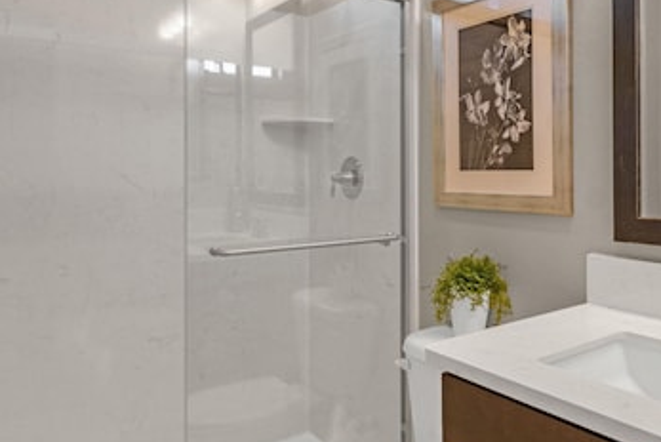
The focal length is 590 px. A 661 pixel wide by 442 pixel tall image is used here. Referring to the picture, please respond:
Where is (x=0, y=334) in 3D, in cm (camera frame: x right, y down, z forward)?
(-102, 35, 207)

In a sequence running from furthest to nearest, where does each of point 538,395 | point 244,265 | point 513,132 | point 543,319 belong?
point 244,265, point 513,132, point 543,319, point 538,395

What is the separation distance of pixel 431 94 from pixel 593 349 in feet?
3.52

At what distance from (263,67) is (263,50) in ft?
0.17

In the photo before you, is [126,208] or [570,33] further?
[126,208]

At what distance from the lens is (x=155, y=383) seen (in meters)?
2.29

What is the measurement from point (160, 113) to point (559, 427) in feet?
5.94

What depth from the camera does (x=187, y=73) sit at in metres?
1.81

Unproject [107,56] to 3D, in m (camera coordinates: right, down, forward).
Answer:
(-0.76, -0.58, 2.13)

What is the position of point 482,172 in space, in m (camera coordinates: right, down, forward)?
(0.46, -0.15, 1.72)

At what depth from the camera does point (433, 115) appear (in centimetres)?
190

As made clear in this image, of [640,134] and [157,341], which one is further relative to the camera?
[157,341]

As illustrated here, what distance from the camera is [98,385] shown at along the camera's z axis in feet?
7.25

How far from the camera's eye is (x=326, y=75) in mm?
1932

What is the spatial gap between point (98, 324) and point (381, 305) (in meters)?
0.97

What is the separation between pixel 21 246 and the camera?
6.80 feet

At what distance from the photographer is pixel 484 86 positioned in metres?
1.69

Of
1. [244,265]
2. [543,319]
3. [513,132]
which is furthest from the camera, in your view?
[244,265]

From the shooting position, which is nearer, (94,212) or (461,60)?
(461,60)

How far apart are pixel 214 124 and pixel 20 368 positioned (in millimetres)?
1027

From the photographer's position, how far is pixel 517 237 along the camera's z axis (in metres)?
1.63

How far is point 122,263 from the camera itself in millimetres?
2214

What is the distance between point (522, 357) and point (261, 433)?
1.24 metres
